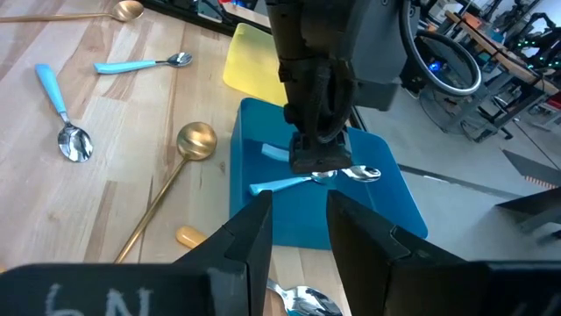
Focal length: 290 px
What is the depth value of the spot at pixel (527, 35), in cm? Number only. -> 304.4
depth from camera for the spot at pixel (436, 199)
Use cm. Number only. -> 212.2
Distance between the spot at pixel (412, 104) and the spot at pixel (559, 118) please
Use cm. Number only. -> 357.2
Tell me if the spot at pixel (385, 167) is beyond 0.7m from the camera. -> No.
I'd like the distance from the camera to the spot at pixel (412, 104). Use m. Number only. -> 3.160
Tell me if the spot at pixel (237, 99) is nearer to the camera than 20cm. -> No.
